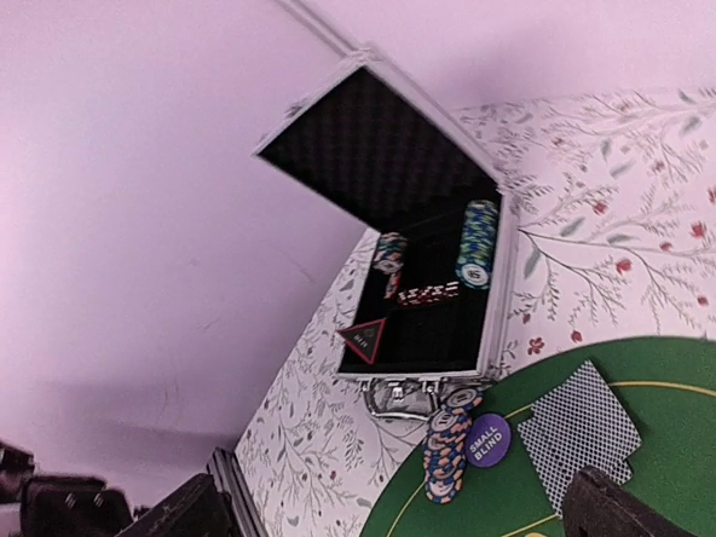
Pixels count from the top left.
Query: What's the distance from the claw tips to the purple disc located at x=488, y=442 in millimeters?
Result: 254 mm
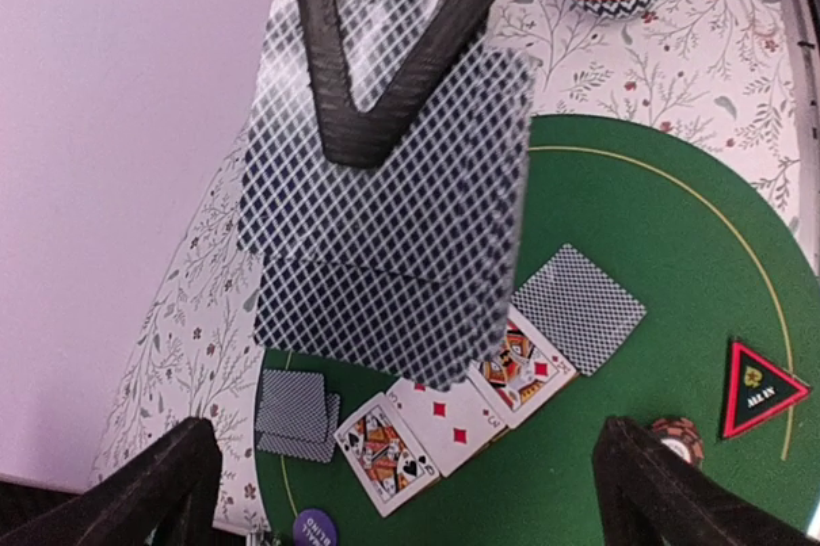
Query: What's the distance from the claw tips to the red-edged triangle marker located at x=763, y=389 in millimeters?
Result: 258 mm
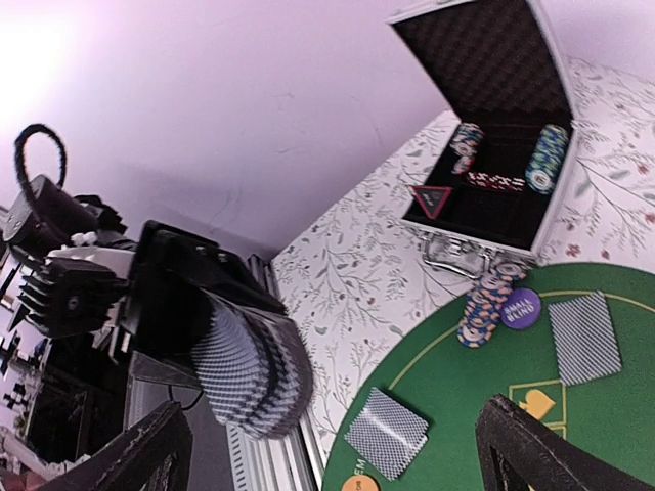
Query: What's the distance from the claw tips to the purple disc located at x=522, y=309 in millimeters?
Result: 307 mm
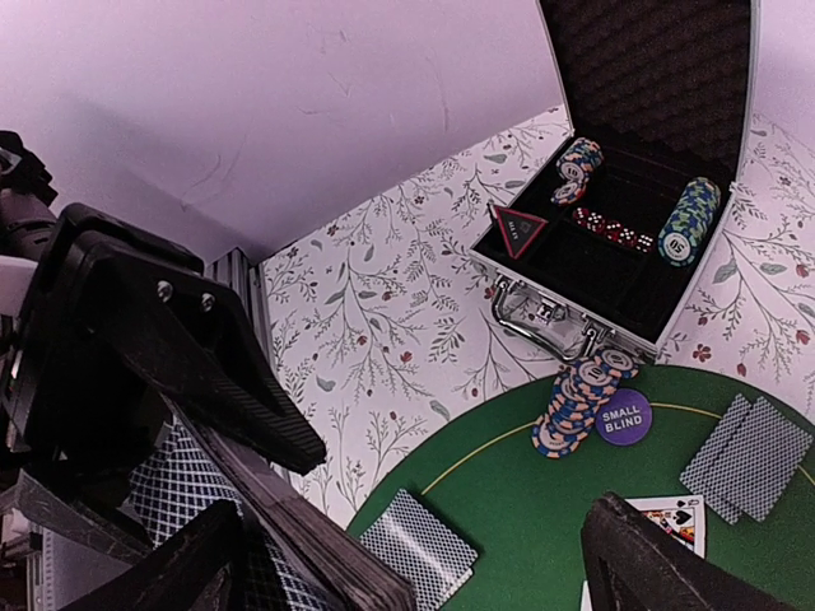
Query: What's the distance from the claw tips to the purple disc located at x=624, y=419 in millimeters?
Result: 269 mm
